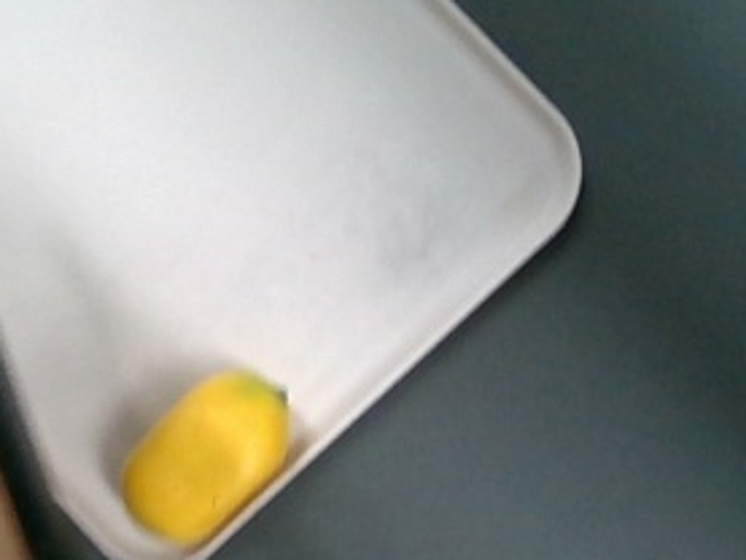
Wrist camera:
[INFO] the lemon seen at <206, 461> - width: 4.9 cm
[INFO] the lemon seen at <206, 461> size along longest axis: 8.0 cm
